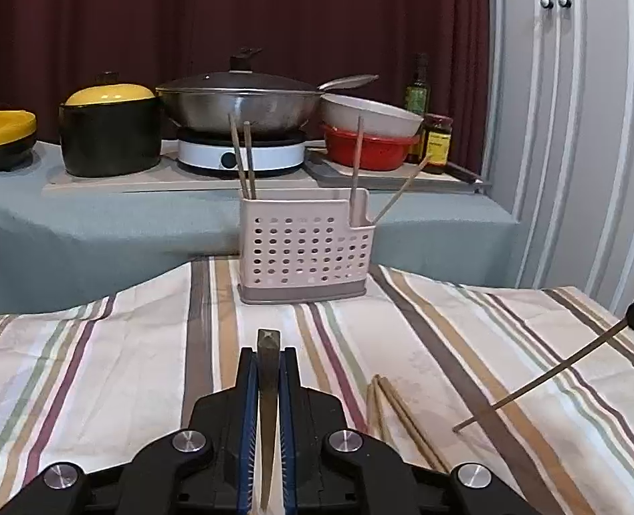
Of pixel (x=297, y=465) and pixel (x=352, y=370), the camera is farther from pixel (x=352, y=370).
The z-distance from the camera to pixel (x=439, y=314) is 58cm.
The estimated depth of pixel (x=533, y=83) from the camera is 95cm.
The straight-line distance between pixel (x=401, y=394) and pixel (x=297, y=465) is 37cm.
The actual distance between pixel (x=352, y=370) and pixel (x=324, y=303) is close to 14cm.
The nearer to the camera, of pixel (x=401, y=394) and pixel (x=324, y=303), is pixel (x=401, y=394).
